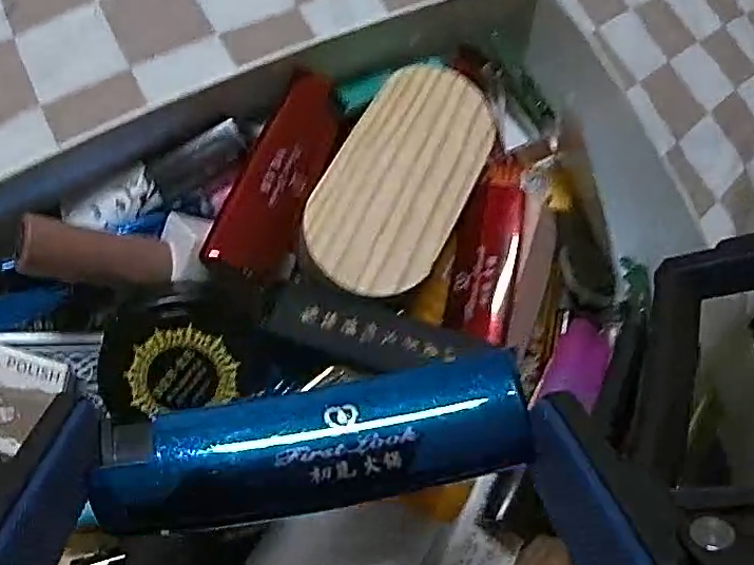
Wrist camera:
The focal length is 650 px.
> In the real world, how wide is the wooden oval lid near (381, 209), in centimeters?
Approx. 4.4 cm.
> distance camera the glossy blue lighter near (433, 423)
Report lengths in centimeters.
Approx. 11.3 cm.
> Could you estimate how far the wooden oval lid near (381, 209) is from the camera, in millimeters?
Approx. 201 mm.
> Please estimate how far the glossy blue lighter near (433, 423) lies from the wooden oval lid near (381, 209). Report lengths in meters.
Approx. 0.097 m.
